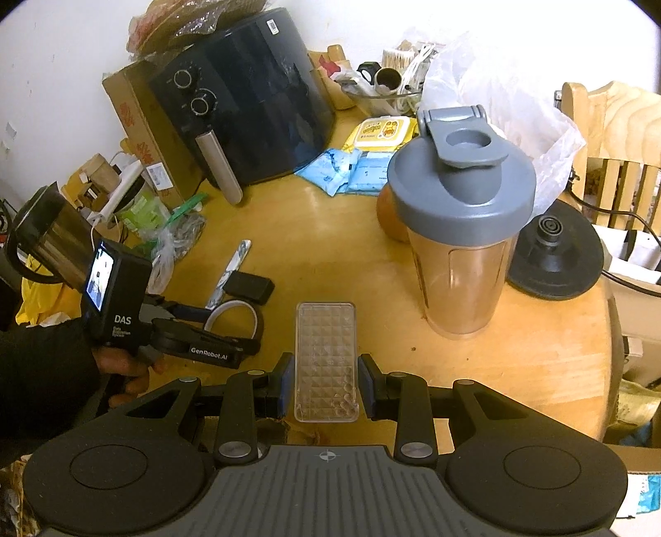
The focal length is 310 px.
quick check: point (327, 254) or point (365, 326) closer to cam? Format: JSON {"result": "point (365, 326)"}
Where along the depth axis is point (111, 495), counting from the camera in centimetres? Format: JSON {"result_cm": 3.4}
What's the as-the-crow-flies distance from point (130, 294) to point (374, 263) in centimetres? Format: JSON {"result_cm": 25.9}
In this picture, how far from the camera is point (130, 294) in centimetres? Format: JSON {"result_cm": 20.8}
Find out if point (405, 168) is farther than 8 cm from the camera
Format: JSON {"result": true}
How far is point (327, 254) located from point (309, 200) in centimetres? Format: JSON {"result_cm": 11.8}
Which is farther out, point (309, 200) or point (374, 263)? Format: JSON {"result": "point (309, 200)"}
